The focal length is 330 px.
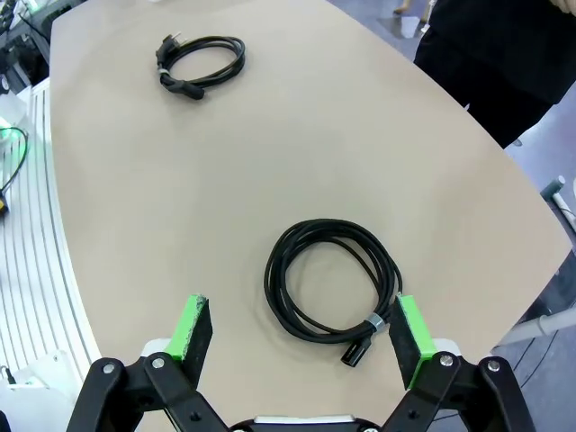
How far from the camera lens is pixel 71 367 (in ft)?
1.351

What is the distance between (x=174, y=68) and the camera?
0.482 meters

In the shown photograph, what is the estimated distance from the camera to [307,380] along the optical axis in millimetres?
290

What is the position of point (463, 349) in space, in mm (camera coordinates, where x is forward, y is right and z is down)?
(296, 186, 136)

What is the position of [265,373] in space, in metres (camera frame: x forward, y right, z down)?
(0.293, -0.024, 0.147)

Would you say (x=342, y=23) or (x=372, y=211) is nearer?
(x=372, y=211)

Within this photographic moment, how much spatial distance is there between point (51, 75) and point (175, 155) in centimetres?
44.7

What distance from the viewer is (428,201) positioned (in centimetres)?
37.0

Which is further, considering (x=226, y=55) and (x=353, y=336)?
(x=226, y=55)

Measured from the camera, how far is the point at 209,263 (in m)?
0.341

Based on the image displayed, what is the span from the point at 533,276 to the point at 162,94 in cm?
59.0

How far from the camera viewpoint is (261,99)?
1.448 ft

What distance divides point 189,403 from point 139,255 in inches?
12.17

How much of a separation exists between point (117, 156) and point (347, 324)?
0.372m

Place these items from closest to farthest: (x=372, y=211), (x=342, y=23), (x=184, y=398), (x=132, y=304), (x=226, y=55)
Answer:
(x=184, y=398), (x=132, y=304), (x=372, y=211), (x=226, y=55), (x=342, y=23)

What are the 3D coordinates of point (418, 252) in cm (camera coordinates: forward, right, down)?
(34.4, 14.4, 3.3)

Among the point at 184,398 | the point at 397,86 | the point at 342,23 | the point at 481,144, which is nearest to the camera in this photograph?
the point at 184,398

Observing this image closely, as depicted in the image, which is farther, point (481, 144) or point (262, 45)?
point (262, 45)

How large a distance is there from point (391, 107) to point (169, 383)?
1.482 ft

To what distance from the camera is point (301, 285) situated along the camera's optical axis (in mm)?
330

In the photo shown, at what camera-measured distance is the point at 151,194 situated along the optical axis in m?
0.379

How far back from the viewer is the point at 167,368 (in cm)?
8.5

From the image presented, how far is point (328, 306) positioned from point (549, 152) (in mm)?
2046
